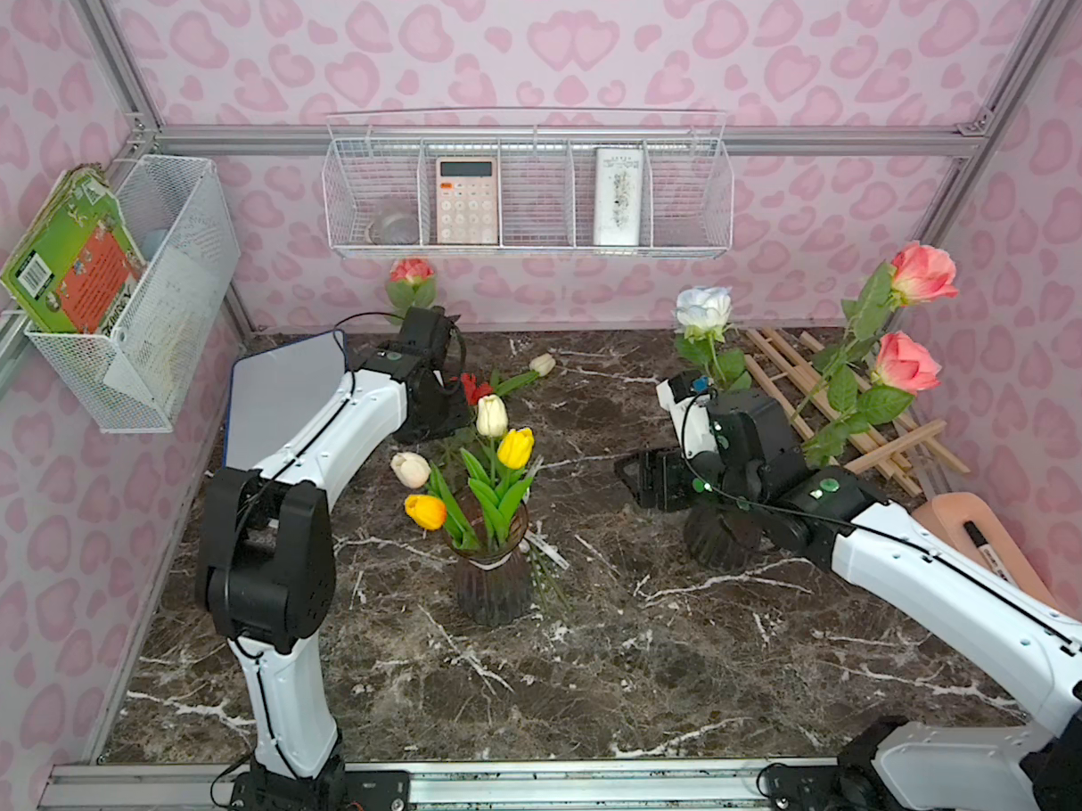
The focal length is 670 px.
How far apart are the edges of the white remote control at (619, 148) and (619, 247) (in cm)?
13.5
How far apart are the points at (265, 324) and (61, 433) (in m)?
0.499
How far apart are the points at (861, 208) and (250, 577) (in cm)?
103.9
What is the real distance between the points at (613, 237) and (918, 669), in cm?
69.1
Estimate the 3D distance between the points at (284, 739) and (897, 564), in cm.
54.4
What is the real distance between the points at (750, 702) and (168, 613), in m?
0.770
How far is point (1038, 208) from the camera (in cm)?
90.5
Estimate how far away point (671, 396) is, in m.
0.734
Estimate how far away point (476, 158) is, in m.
0.957
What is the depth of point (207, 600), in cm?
52.4
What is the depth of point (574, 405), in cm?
112.5
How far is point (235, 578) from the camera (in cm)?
51.8
